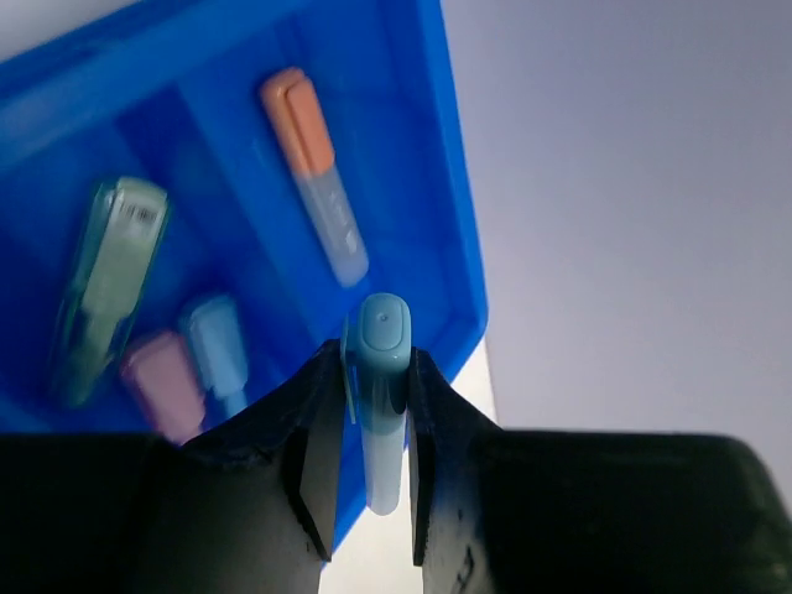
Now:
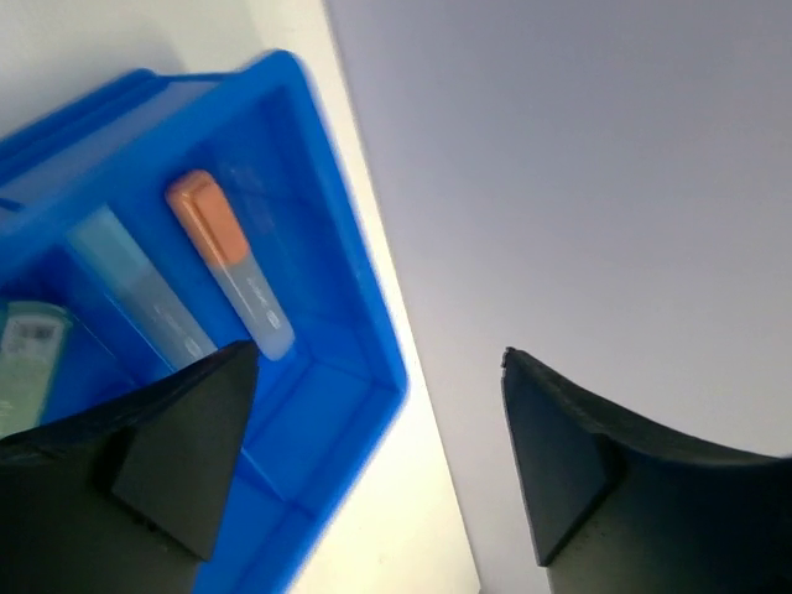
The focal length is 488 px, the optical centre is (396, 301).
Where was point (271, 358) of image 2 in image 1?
[344, 286]
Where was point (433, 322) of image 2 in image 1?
[494, 273]
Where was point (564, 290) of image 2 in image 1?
[645, 235]
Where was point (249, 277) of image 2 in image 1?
[332, 193]
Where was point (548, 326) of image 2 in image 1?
[622, 275]
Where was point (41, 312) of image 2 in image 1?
[144, 193]
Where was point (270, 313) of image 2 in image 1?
[349, 235]
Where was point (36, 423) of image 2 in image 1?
[134, 310]
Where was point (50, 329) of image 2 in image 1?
[152, 213]
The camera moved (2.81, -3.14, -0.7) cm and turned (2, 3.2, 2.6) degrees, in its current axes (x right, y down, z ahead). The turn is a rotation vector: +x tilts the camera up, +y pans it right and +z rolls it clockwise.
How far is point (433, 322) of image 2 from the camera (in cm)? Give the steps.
Same point in image 1: (494, 273)
Lens distortion: small
Without the rotation = (494, 273) rotated by (-2, -3.2, -2.6) degrees = (465, 286)
Parallax in y = 286 - 322 = -36 px
Pixels from centre = 286 - 301 = -15 px
Depth = (focal length * move down - pixels from centre * move ahead) / parallax = (488 * (-3.14) - (-15) * (-0.7)) / (-36) = (-1532.32 - 10.5) / (-36) = -1542.82 / (-36) = 42.9 cm
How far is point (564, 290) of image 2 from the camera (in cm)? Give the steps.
Same point in image 1: (645, 235)
Lens distortion: small
Without the rotation = (645, 235) rotated by (-2, -3.2, -2.6) degrees = (608, 243)
Parallax in y = 243 - 290 = -47 px
Pixels from centre = 243 - 301 = -58 px
Depth = (focal length * move down - pixels from centre * move ahead) / parallax = (488 * (-3.14) - (-58) * (-0.7)) / (-47) = (-1532.32 - 40.6) / (-47) = -1572.92 / (-47) = 33.5 cm
